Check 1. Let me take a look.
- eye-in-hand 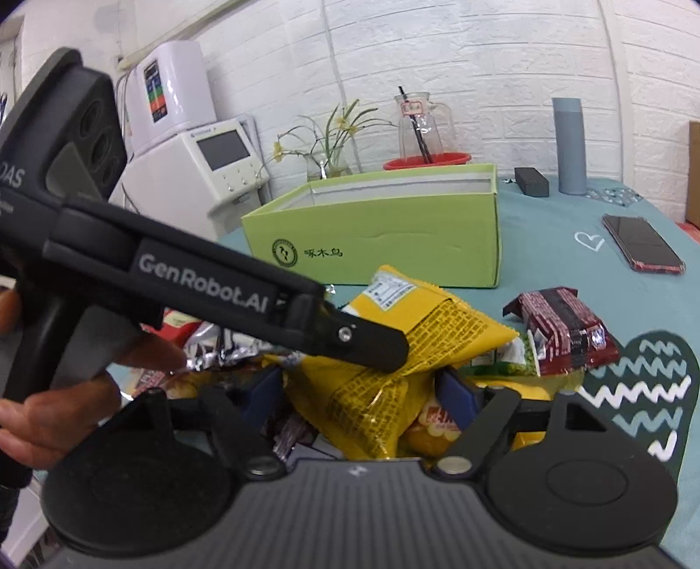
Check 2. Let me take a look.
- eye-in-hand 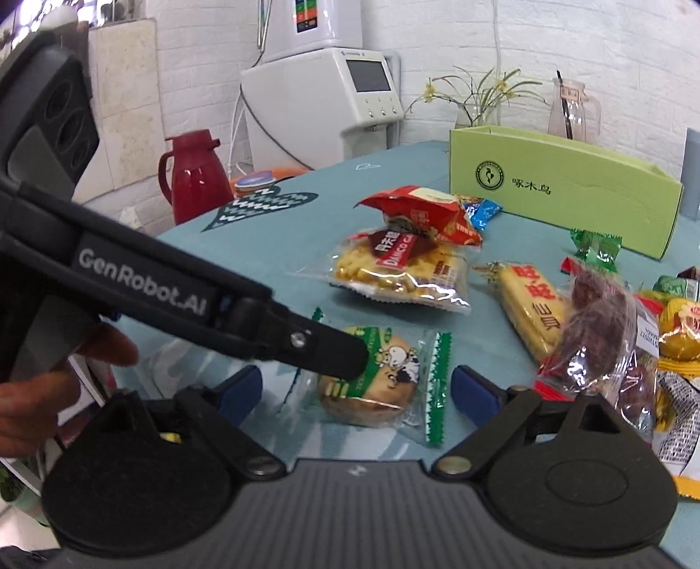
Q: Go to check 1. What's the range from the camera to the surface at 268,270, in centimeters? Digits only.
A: 7.7
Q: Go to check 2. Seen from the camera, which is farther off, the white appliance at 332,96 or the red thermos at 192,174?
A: white appliance
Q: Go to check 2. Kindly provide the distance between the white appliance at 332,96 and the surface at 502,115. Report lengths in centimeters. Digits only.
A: 44.0
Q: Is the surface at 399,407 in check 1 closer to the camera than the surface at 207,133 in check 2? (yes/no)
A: Yes
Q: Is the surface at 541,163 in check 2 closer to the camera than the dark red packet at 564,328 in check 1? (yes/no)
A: No
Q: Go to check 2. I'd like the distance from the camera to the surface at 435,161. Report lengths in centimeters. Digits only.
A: 58.6
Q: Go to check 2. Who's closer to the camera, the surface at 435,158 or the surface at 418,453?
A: surface at 418,453
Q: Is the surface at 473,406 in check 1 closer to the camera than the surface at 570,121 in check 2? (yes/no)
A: Yes
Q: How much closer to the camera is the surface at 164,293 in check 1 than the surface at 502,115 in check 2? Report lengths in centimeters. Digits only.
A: 63.7
